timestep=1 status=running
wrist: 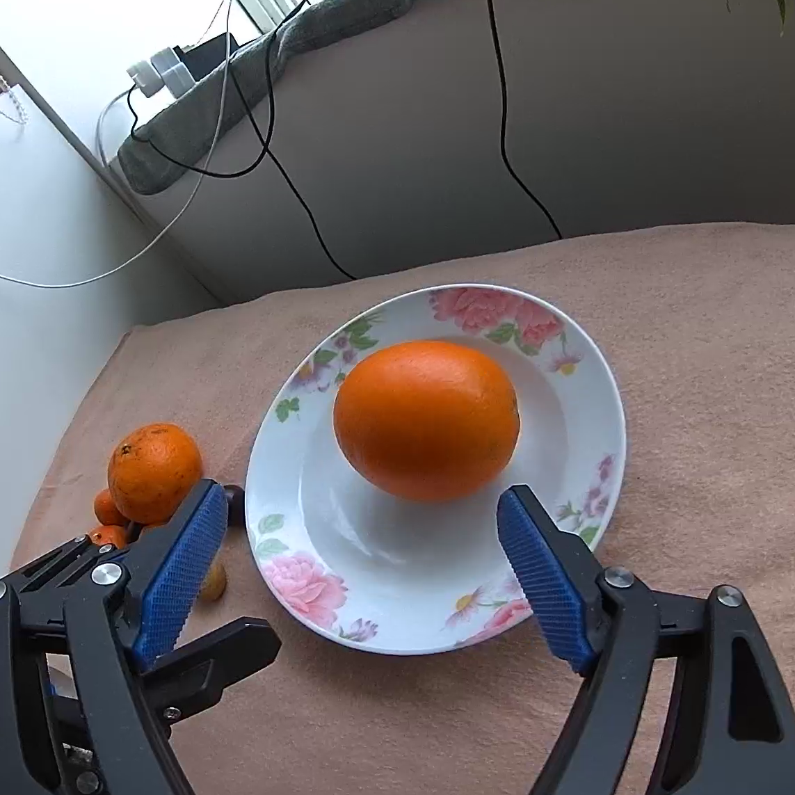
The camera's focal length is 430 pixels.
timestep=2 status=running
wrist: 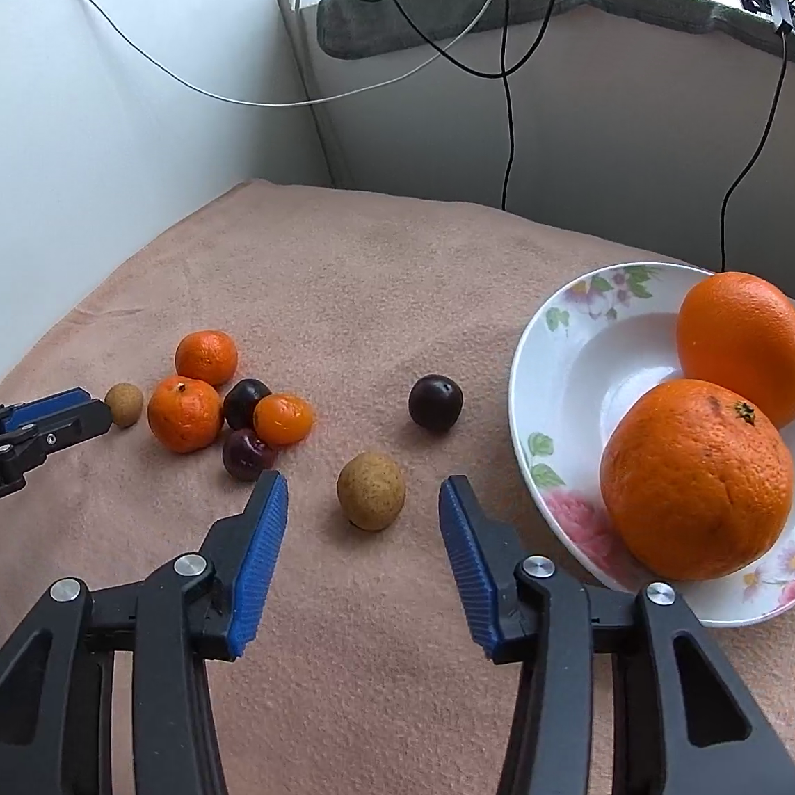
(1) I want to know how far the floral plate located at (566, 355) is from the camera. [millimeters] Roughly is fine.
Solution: 175
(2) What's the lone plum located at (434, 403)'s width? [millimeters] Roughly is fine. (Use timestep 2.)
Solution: 24
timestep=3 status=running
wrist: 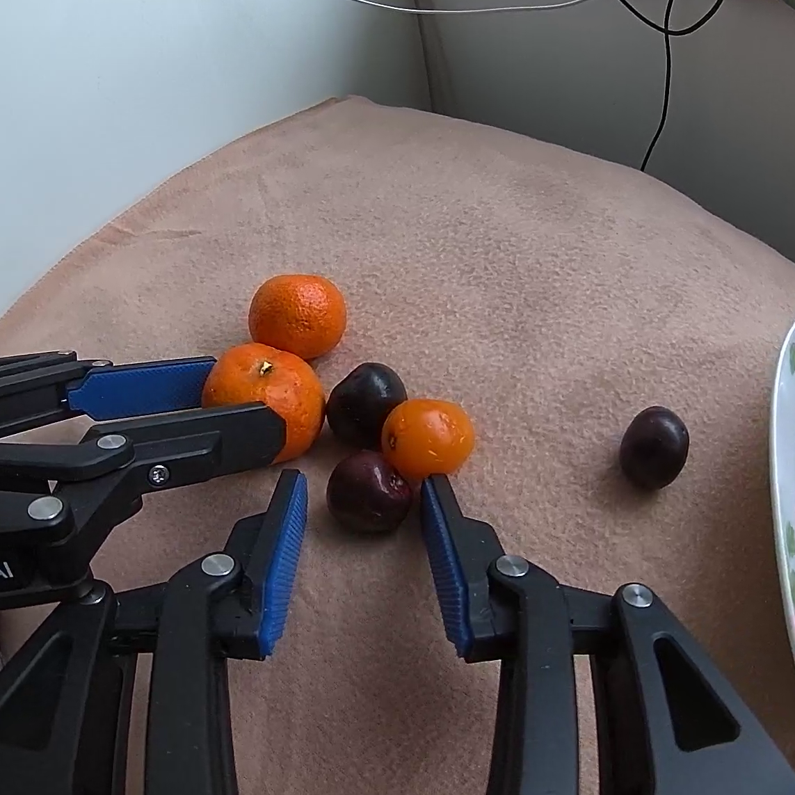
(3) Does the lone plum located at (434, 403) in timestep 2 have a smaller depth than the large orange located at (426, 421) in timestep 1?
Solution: No
